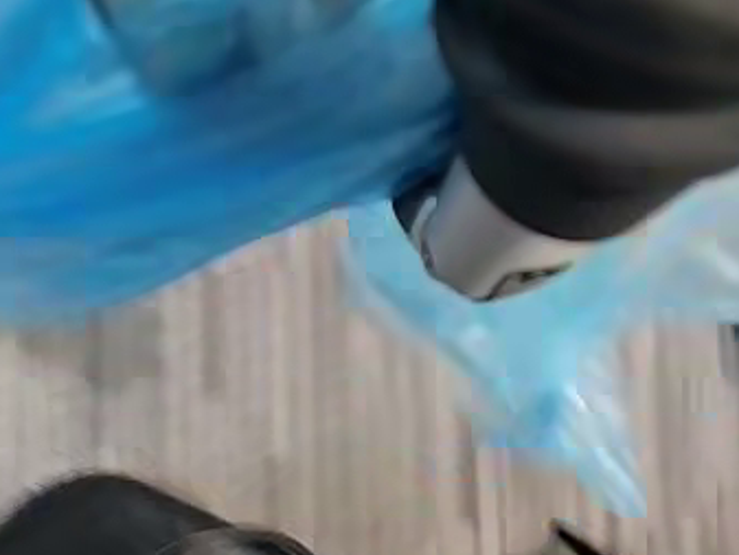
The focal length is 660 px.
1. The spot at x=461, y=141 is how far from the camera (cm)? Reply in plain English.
Roughly 7.8 cm from the viewpoint.
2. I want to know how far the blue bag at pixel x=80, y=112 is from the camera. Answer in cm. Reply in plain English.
Close to 9.6 cm.
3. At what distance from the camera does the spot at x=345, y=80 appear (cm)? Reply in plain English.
Roughly 8.4 cm.
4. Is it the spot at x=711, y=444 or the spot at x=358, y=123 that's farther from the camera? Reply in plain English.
Looks like the spot at x=711, y=444.
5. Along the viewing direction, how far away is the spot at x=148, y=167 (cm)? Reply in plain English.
That's 9.9 cm.
